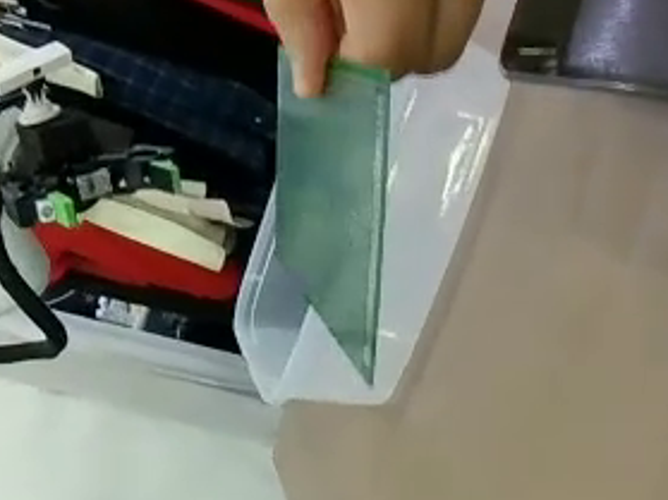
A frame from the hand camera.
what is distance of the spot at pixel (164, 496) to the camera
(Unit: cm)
approximately 186.9 cm
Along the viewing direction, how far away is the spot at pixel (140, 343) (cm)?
approximately 215.7 cm
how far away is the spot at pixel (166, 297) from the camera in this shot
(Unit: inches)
approximately 83.2 in
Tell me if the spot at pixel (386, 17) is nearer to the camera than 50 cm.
yes
